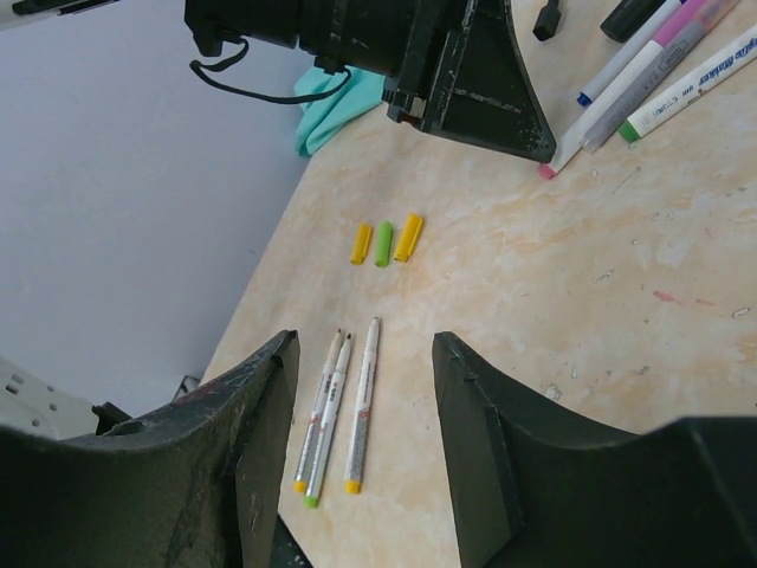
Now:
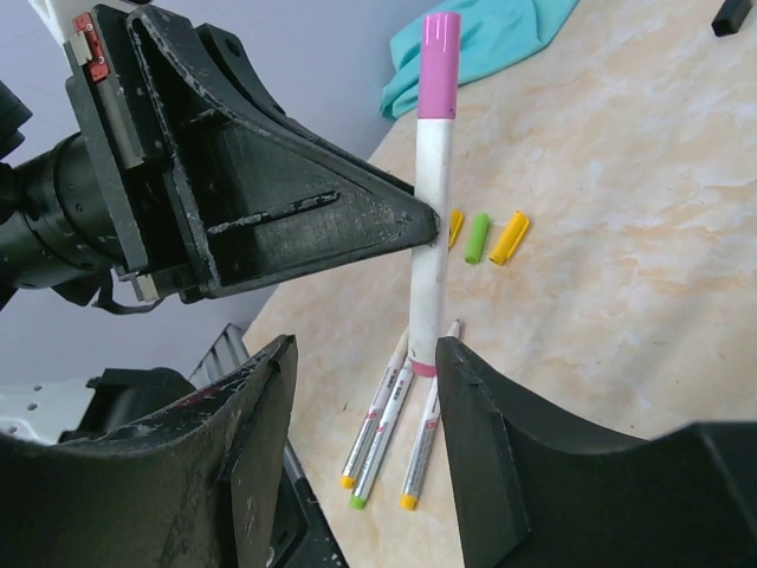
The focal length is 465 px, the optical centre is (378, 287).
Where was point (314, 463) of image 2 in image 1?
hidden
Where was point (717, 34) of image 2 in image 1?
[540, 39]
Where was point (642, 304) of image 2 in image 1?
[511, 267]
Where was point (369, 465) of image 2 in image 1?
[316, 465]
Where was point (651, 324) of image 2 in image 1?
[518, 281]
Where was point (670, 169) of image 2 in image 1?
hidden
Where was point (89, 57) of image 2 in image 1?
moved
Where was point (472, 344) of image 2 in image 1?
[390, 336]
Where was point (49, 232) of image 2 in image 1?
moved
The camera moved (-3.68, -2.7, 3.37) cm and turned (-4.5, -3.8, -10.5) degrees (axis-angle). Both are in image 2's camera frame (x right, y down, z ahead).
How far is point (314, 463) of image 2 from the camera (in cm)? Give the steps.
Match in image 1: hidden, so can't triangulate
Depth by eye ≈ 37.4 cm
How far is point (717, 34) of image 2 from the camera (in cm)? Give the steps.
Match in image 1: (540, 39)
Lens distortion: small
With the camera's turn undone = (540, 39) rotated by (4.5, 3.8, 10.5) degrees = (633, 22)
Disparity in x = 633 - 717 = -84 px
Pixels from centre = 633 - 378 = 255 px
Depth = (focal length · move right - pixels from centre · move ahead) / disparity = (465 · (-3.68) - 255 · 3.37) / (-84) = (-1711.2 - 859.35) / (-84) = -2570.55 / (-84) = 30.6 cm
